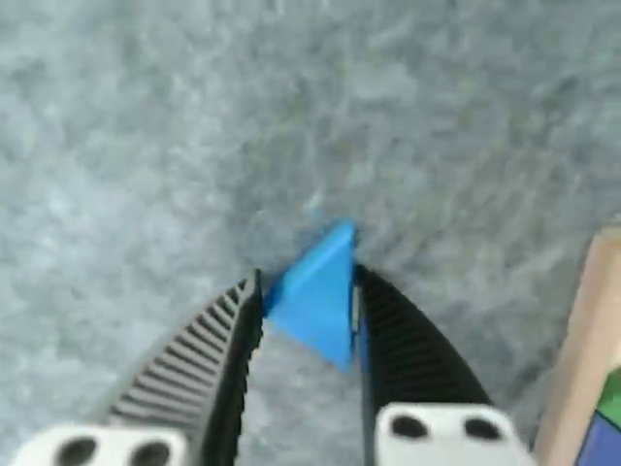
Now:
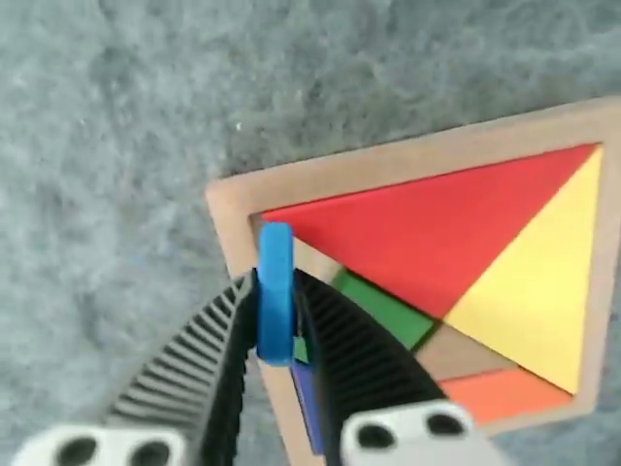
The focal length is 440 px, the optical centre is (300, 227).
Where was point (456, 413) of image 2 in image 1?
on the gripper
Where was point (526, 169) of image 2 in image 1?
out of view
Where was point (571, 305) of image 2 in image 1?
out of view
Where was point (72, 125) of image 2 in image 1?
[481, 155]
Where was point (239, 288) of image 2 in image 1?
on the gripper
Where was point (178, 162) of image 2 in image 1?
[572, 205]
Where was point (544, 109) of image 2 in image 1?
out of view
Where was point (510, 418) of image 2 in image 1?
out of view
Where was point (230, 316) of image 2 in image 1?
on the gripper
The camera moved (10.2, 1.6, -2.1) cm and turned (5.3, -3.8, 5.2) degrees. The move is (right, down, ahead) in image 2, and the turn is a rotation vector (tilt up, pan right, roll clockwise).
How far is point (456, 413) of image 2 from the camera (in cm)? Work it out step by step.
In image 1: it moves with the camera, so can't triangulate
Depth ≈ 7.5 cm
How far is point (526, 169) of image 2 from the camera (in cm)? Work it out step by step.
In image 1: out of view, so can't triangulate
Depth ≈ 11.6 cm
